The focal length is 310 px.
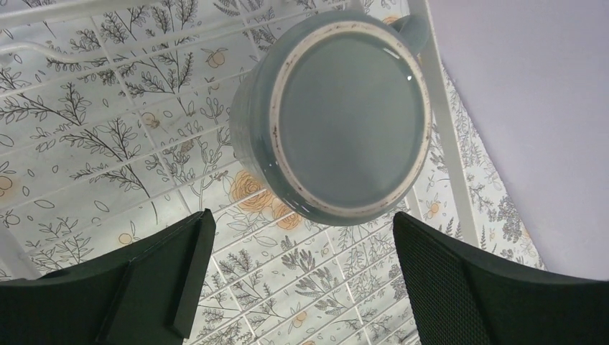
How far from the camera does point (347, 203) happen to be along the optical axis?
0.148 meters

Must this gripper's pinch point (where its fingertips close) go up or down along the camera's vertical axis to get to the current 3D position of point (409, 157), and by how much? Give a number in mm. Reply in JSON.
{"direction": "up", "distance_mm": 28}

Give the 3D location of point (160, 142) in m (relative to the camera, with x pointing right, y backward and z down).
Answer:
(-0.108, -0.228, -0.025)

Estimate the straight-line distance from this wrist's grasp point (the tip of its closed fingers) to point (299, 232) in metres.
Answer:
0.144

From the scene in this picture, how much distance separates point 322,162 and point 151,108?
151 millimetres

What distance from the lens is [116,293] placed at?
74 mm

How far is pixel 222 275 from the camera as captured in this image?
0.859 feet

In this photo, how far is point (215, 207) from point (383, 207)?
0.148 meters

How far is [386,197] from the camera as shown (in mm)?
159

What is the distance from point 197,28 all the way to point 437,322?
0.784 ft

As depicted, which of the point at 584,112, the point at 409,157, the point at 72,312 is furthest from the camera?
the point at 584,112

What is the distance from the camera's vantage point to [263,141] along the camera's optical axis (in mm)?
130

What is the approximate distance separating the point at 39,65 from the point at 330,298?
0.300m

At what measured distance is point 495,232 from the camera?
1.377 ft

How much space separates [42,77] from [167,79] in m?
0.074

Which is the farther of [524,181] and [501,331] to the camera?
[524,181]

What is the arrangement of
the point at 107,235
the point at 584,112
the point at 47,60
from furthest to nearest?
the point at 584,112 → the point at 107,235 → the point at 47,60

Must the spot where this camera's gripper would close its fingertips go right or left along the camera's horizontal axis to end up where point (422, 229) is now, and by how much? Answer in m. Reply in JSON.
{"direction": "right", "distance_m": 0.045}

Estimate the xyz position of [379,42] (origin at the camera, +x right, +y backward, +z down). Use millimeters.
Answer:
(35, -145, -63)

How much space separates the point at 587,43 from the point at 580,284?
280 mm

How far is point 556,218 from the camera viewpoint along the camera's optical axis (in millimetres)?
396

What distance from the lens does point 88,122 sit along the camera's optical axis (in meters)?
0.208

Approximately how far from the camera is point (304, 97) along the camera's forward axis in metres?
0.133

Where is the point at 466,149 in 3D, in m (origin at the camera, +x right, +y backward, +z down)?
(0.195, -0.373, -0.031)

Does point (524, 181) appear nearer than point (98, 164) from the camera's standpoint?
No

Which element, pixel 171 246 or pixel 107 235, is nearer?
pixel 171 246

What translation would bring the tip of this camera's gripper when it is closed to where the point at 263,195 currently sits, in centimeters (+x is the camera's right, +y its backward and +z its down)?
(-3.4, -12.0, -0.2)
